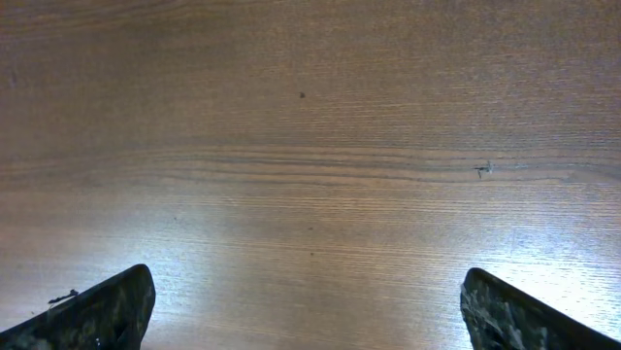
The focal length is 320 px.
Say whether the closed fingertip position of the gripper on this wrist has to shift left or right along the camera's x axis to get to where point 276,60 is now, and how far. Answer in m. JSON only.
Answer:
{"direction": "left", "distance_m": 0.030}

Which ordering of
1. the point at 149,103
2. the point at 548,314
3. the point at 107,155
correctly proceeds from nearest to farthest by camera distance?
the point at 548,314 < the point at 149,103 < the point at 107,155

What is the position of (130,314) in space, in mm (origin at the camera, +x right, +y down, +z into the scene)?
(-47, 37, 83)

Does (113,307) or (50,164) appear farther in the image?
(50,164)

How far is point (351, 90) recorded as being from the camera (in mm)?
284

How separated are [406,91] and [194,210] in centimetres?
24.7

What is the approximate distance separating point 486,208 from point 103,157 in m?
0.40

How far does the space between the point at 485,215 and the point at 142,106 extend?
0.36 meters

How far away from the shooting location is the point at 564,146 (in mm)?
254

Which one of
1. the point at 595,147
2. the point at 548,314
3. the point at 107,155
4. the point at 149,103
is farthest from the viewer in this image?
the point at 107,155

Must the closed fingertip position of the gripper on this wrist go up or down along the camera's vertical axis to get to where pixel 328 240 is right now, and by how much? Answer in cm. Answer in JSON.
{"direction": "down", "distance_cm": 3.2}

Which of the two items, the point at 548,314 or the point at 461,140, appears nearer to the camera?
the point at 548,314

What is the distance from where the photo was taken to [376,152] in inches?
11.36

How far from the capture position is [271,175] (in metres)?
0.32

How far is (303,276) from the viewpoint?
328 mm

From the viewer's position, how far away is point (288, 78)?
295 millimetres

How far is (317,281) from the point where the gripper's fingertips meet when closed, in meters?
0.24

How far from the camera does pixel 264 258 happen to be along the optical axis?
1.097 feet

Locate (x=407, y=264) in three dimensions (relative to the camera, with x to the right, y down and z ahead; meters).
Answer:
(0.095, 0.087, 0.301)

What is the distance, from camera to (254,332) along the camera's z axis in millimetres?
355

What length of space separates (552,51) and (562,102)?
0.04 meters

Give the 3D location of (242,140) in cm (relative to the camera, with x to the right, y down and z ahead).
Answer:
(-6.6, -3.3, 31.6)

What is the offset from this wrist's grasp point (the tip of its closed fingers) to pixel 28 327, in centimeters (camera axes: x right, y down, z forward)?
(-5.4, -0.5, -3.4)

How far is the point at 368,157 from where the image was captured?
29.1cm

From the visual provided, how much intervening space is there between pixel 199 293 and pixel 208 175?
0.461 feet

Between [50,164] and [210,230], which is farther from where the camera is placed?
[50,164]

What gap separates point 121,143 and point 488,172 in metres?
0.37
